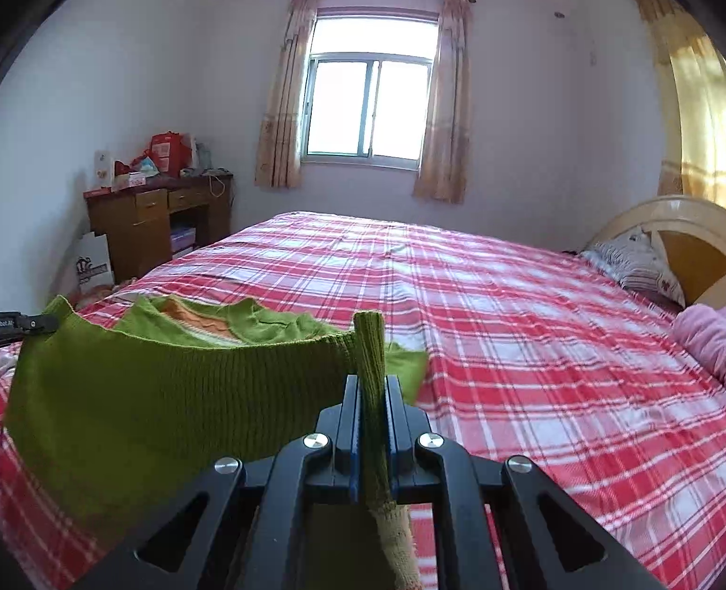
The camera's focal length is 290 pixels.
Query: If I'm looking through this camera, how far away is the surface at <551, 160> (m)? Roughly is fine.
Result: 1.79 m
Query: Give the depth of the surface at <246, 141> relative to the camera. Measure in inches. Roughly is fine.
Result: 80 in
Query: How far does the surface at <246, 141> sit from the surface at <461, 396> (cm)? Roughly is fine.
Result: 248 cm
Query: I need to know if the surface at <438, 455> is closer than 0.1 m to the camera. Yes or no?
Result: Yes
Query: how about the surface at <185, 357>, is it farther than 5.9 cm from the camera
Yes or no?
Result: Yes
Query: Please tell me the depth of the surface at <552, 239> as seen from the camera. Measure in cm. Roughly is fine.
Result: 200 cm
